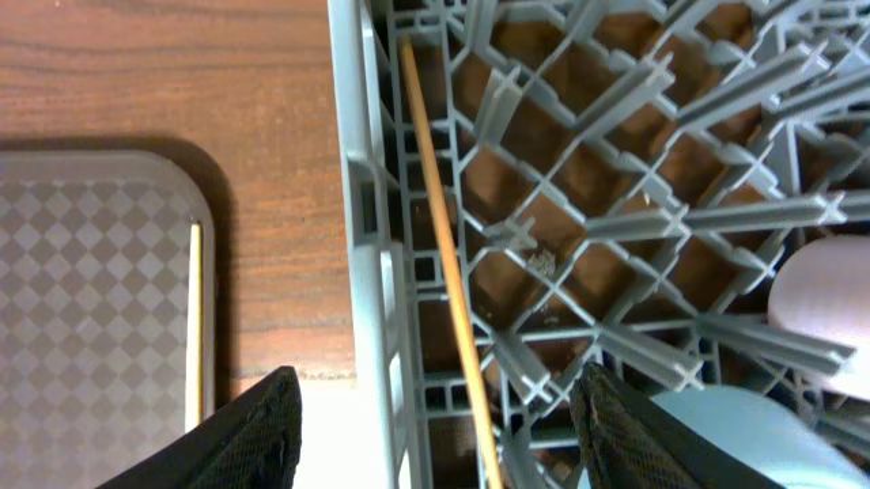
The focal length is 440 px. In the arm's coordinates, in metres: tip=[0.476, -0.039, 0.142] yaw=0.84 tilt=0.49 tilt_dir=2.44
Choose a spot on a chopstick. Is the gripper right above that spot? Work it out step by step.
Chopstick: at (464, 333)
Spot straight below the gripper: (435, 324)
Offset right in the picture ≈ 0.012 m
Offset up in the picture ≈ 0.003 m
Picture right, in the arm's axes = (cos(yaw), sin(yaw)) = (cos(0.84), sin(0.84)) = (0.667, 0.745)
Picture up, in the arm's axes = (-sin(yaw), cos(yaw)) = (-0.745, 0.667)
Move = offset right * picture right + offset up * picture up = 0.012 * (0.667, 0.745) + 0.003 * (-0.745, 0.667) = (0.006, 0.011) m
Target = tip + move = (0.476, -0.039) + (0.006, 0.011) = (0.482, -0.028) m
Length of the move = sqrt(0.006^2 + 0.011^2) = 0.013 m
Lined up (within 0.02 m)? 0.013 < 0.02, so yes
